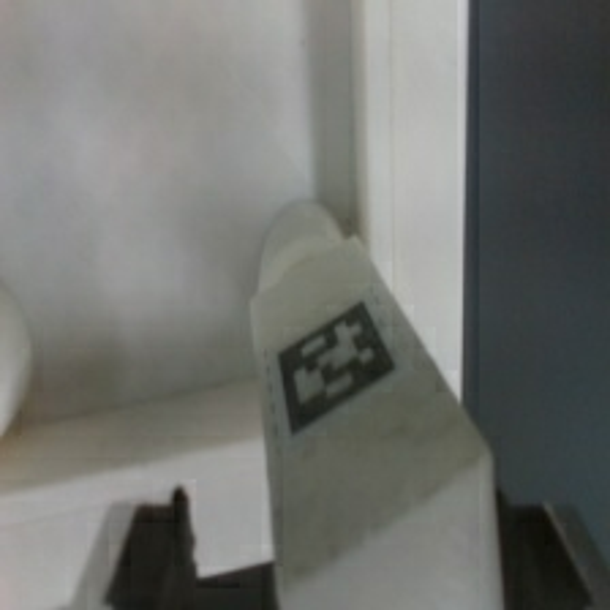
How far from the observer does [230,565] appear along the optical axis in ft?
0.45

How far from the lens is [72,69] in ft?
0.43

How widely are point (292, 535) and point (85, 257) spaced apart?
0.356 ft

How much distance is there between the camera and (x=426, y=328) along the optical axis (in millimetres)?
128

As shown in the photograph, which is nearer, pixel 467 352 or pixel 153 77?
pixel 153 77

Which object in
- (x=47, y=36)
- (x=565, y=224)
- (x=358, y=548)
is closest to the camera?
(x=358, y=548)

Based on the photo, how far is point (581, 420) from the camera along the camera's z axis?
17.2 centimetres

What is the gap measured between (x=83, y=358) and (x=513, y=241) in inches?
6.03

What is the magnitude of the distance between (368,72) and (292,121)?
30 millimetres

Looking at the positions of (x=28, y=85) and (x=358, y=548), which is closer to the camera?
(x=358, y=548)

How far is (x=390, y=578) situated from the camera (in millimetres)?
67

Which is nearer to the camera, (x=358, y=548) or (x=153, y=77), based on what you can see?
(x=358, y=548)

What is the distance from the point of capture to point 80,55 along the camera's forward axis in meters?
0.13

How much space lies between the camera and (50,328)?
5.82 inches

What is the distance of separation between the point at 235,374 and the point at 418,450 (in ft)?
0.30

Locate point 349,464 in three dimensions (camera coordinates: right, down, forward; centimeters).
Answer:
(0.7, 1.6, 7.3)

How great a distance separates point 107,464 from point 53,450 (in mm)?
23

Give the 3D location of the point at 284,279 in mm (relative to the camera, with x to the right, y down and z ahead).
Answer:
(-7, -3, 113)

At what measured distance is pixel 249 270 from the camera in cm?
14.7

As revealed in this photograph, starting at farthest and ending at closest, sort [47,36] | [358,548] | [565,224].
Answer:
[565,224] → [47,36] → [358,548]

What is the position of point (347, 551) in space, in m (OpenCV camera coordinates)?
(0.006, 0.021, 0.065)

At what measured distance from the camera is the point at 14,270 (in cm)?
14.3

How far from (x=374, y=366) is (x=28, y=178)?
0.12 metres
